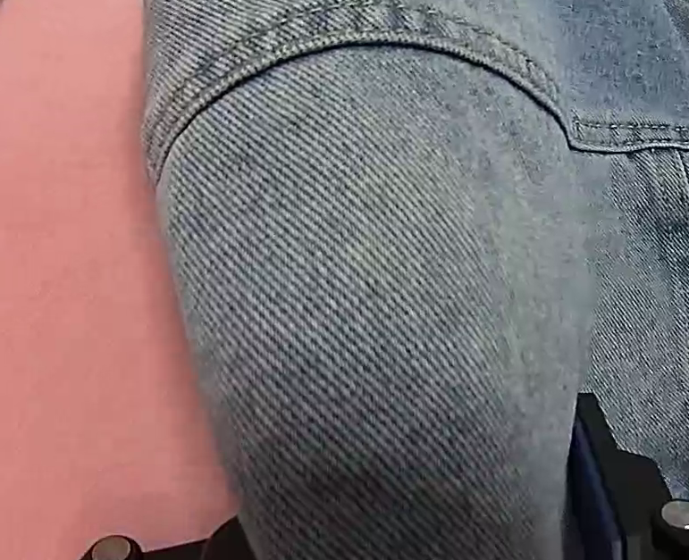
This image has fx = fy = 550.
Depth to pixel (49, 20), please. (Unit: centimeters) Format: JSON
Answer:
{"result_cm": 25.4}
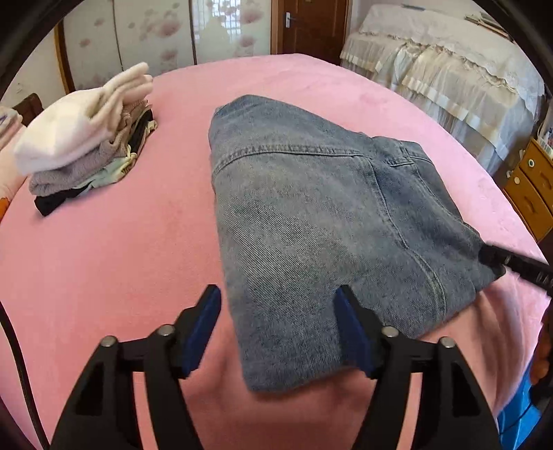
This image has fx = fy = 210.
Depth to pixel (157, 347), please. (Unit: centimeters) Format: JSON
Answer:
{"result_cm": 6.1}
